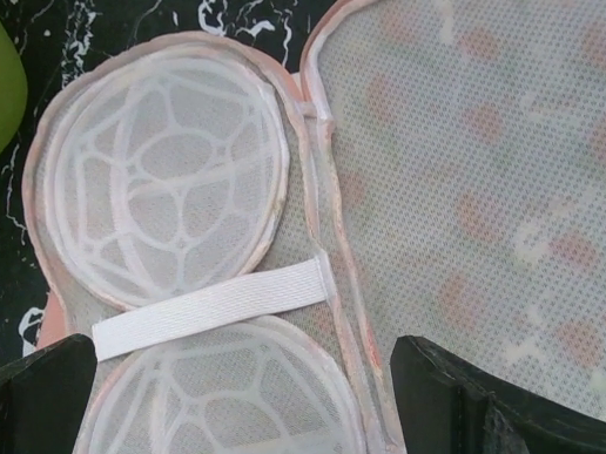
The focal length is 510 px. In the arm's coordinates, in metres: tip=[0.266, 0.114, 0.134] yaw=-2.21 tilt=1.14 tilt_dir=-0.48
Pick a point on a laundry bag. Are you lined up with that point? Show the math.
Laundry bag: pixel (485, 192)
Spot straight below the gripper: (315, 369)
Offset right in the picture ≈ 0.085 m
Offset up in the picture ≈ 0.085 m
Picture right, in the arm's axes = (cos(yaw), sin(yaw)) = (cos(-2.21), sin(-2.21)) = (-0.597, -0.803)
Picture up, in the arm's axes = (-sin(yaw), cos(yaw)) = (0.803, -0.597)
Move = offset right · picture right + offset up · picture up = 0.085 · (-0.597, -0.803) + 0.085 · (0.803, -0.597) = (0.018, -0.119) m
Goal = tip + move = (0.266, 0.114) + (0.018, -0.119) = (0.284, -0.005) m
Distance to move = √(0.018² + (-0.119)²) = 0.120 m
Lined up (within 0.02 m)? 0.120 ≥ 0.02, so no
